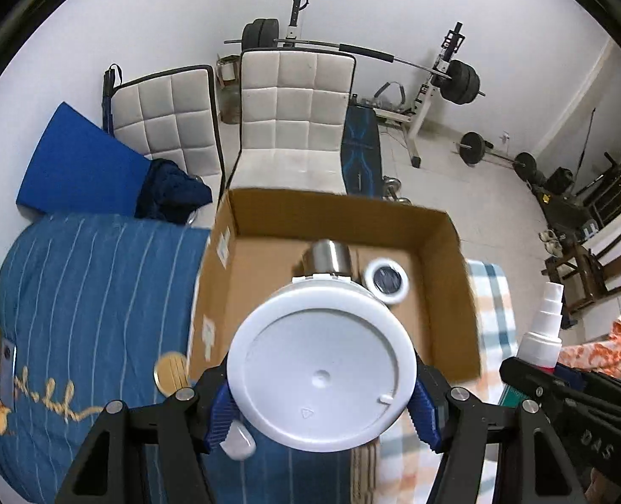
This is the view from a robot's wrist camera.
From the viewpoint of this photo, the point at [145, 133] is 67.5 cm away.
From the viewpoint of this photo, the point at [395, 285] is 36.0 cm away.
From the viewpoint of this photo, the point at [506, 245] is 141.0 cm away.
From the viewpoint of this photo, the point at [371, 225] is 37.9 cm away.
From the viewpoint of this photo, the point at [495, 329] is 37.2 cm away.
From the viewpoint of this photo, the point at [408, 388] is 7.8 cm away.
